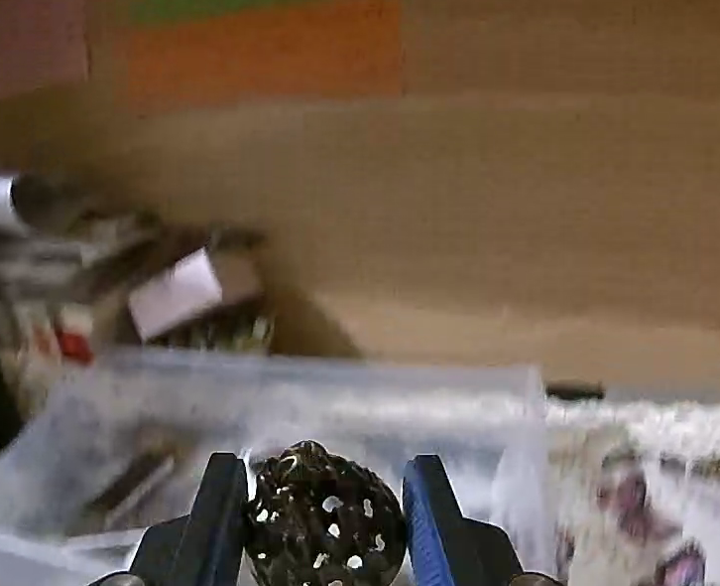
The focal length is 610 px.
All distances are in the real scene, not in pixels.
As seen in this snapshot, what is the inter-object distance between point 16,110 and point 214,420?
0.315 m

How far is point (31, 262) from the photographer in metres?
0.368

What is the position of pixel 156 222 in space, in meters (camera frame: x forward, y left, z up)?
(0.459, 0.159, 0.056)

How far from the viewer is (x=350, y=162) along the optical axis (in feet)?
1.347

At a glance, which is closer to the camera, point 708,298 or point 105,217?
point 708,298

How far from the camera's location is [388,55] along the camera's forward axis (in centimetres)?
37.3

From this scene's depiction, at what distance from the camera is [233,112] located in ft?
1.352

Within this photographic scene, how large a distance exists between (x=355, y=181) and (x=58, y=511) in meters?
0.289

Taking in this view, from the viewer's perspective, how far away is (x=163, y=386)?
0.374 m

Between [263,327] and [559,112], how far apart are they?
0.245 m

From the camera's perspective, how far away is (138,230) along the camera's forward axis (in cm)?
42.2

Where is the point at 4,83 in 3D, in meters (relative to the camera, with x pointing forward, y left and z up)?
(0.436, 0.298, 0.183)

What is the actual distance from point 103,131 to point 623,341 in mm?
424

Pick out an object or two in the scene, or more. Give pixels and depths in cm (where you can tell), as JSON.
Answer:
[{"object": "small perforated metal ball", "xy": [326, 527], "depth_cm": 10.3}, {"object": "clear plastic bin", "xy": [336, 423]}]

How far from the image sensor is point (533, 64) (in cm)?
35.5

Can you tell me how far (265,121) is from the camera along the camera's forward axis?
1.349 ft

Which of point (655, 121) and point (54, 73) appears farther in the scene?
point (54, 73)

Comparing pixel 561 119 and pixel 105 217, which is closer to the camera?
pixel 561 119
